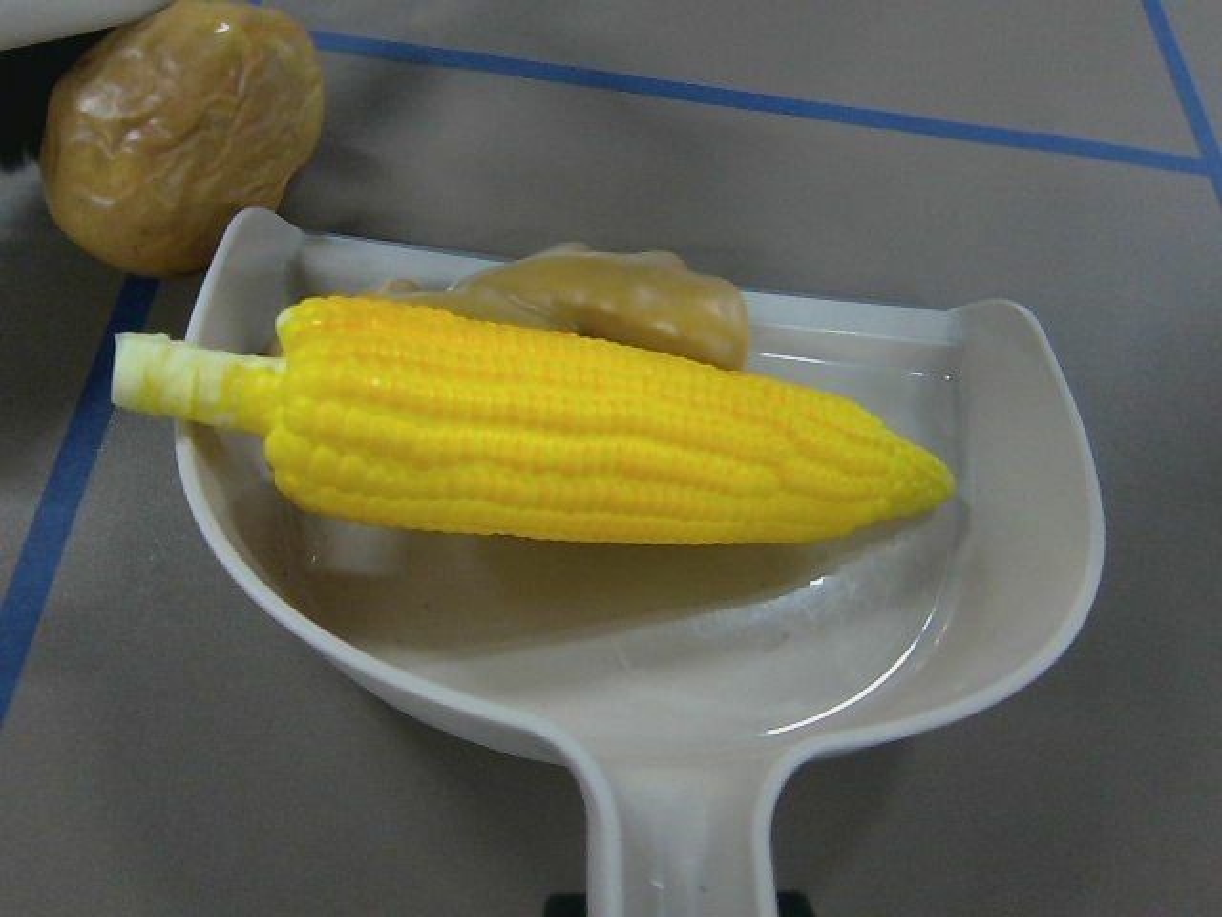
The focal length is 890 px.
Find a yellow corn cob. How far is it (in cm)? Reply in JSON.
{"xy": [401, 415], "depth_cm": 18.2}
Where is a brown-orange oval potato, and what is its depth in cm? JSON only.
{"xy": [184, 123], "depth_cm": 24.2}
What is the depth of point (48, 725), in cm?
21.2
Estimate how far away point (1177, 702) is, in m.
0.254
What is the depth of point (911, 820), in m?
0.229
